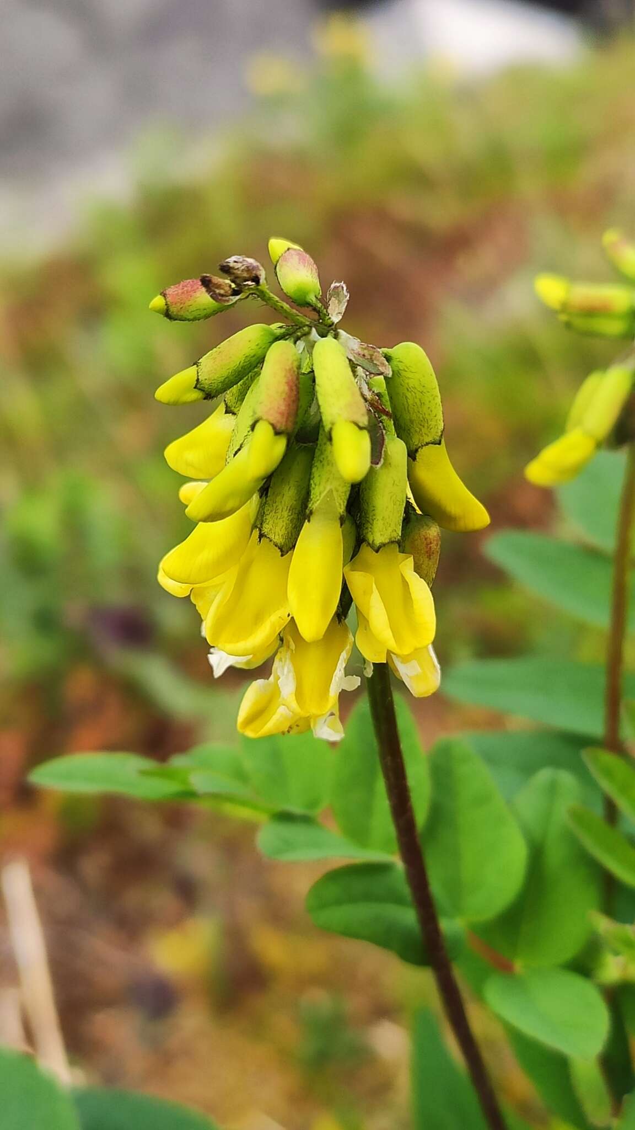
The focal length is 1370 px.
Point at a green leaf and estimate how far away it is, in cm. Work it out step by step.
Pixel: (549, 880)
Edge pixels: (542, 964), (556, 769)
Size in pixels = √((556 - 542)² + (964 - 769)²) = 196 px
Physical size ≈ 2.0 cm
Distance from the camera = focal length × physical size / size in pixels = 1370 × 2.0 / 196 = 14.0 cm
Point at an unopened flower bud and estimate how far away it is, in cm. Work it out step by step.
Pixel: (320, 547)
Edge pixels: (311, 640), (324, 432)
Size in pixels = √((324 - 311)² + (640 - 432)²) = 208 px
Physical size ≈ 1.7 cm
Distance from the camera = focal length × physical size / size in pixels = 1370 × 1.7 / 208 = 11.2 cm
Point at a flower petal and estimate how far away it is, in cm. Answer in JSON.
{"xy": [202, 446], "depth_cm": 11.9}
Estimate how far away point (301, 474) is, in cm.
11.4
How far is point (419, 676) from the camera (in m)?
0.11
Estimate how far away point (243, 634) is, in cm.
11.6
